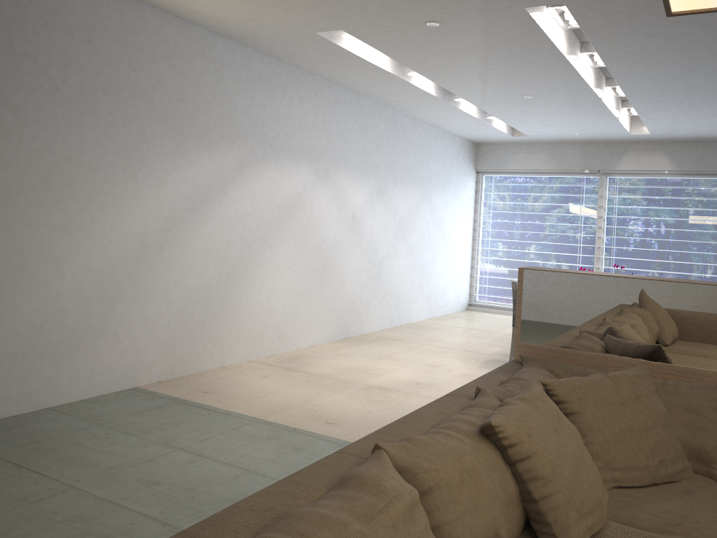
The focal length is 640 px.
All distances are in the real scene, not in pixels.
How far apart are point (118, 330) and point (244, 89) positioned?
2.07 m

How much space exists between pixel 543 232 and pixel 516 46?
5.15 metres

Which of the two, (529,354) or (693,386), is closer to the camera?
(693,386)

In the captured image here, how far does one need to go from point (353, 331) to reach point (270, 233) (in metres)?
1.80

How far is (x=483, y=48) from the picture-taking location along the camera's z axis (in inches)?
181

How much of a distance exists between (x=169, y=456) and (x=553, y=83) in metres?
4.34

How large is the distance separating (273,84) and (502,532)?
14.5ft

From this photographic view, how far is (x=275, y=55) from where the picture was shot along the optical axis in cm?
514

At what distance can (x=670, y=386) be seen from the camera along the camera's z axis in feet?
7.61

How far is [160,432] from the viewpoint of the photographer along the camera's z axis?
137 inches

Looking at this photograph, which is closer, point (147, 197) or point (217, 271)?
point (147, 197)

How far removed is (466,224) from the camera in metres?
9.45

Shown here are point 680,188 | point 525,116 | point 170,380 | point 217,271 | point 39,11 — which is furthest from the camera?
point 680,188

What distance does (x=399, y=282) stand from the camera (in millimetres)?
7643

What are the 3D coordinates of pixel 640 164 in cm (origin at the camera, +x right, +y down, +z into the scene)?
(374, -139, 847)

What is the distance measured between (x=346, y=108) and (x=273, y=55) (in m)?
1.28

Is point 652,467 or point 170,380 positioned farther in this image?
point 170,380

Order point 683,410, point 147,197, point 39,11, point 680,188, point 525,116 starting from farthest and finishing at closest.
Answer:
point 680,188 > point 525,116 > point 147,197 > point 39,11 > point 683,410

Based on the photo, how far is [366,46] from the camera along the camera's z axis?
5.10 meters

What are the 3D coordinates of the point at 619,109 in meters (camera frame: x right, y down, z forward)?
(2.90, -1.77, 7.04)

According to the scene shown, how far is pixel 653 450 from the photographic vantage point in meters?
2.07

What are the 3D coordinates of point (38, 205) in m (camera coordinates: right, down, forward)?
(-1.79, -0.35, 3.56)

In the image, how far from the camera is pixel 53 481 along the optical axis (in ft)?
9.09
